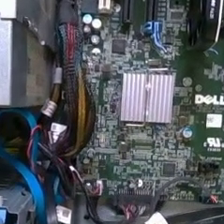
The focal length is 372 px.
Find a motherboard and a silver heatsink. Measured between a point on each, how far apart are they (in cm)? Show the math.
Motherboard: at (217, 150), depth ≈ 32.6 cm
Silver heatsink: at (147, 96), depth ≈ 31.5 cm
Difference across the image ≈ 7.9 cm
Depth difference = 32.6 - 31.5 = 1.1 cm
Distance = √(difference across the image² + depth difference²) = √(7.9² + 1.1²) = 8.0 cm
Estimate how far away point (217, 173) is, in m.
0.330
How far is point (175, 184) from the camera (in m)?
0.335
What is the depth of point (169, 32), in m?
0.312
